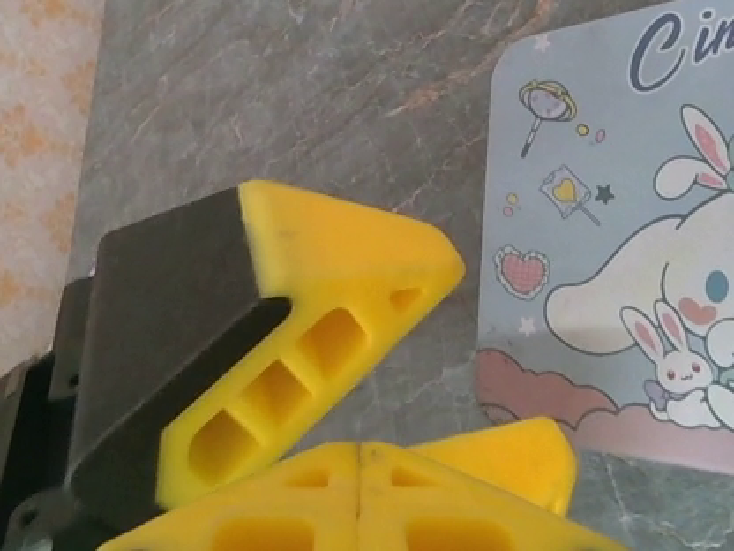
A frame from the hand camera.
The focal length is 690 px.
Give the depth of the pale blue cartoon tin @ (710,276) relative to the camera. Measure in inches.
About 7.1 inches.

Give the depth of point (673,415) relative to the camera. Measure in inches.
About 7.2 inches.

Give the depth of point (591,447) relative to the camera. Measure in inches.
About 7.7 inches.

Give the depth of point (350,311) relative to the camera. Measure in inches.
About 4.3 inches.

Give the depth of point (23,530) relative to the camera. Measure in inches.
About 3.8 inches.

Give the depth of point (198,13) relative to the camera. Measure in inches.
About 20.0 inches.

